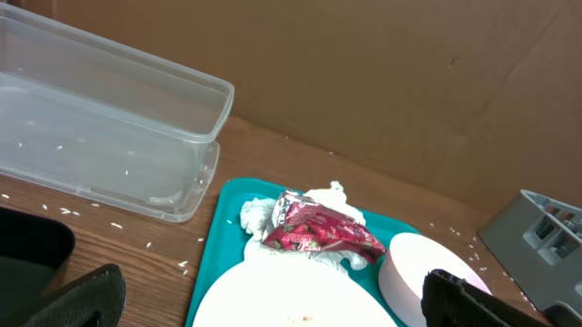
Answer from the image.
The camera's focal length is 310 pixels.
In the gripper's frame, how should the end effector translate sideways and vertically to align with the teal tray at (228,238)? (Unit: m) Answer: left by 0.050, down by 0.137
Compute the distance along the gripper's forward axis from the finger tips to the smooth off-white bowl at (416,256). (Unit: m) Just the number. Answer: 0.190
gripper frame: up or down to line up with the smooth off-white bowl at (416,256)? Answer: down
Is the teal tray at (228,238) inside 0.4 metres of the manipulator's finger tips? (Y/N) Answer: Y.
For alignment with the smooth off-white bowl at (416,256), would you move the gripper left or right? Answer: right
